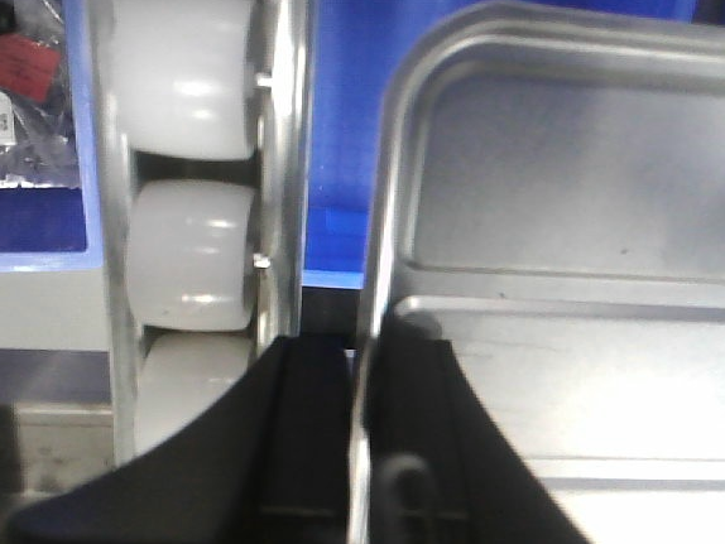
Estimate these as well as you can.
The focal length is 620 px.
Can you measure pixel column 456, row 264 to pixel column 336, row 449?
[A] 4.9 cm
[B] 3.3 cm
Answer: A
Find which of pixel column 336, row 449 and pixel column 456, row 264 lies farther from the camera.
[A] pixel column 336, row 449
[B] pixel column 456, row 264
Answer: B
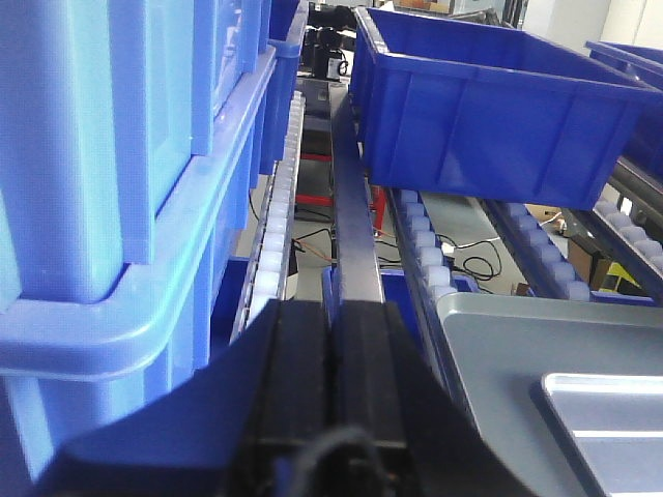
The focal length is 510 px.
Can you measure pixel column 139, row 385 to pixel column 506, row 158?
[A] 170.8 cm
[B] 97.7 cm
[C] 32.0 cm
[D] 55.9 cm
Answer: D
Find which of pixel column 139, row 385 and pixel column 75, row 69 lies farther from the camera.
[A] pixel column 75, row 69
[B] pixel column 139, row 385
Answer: B
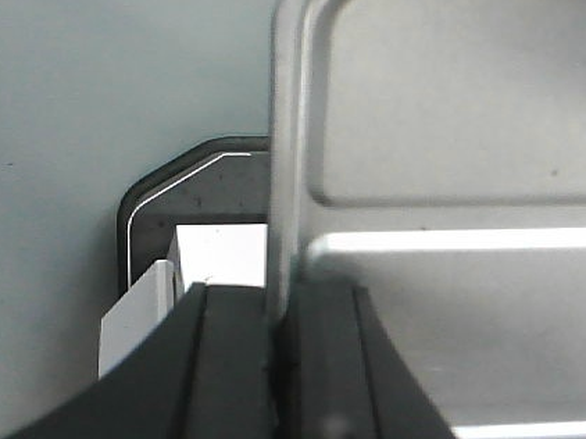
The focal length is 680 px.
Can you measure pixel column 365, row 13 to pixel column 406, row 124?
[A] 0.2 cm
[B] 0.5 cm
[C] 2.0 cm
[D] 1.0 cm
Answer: C
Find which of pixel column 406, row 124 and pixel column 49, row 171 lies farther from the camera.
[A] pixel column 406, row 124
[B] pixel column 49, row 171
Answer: B
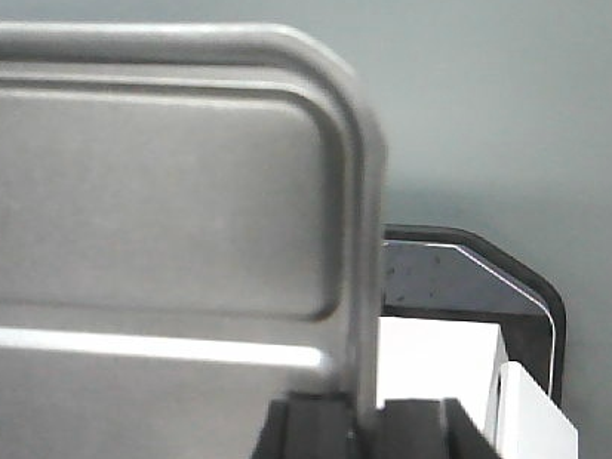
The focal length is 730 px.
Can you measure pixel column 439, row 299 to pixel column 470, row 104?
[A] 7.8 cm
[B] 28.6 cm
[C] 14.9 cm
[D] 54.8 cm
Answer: B
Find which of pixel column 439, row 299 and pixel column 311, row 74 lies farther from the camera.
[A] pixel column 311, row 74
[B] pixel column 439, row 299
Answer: B
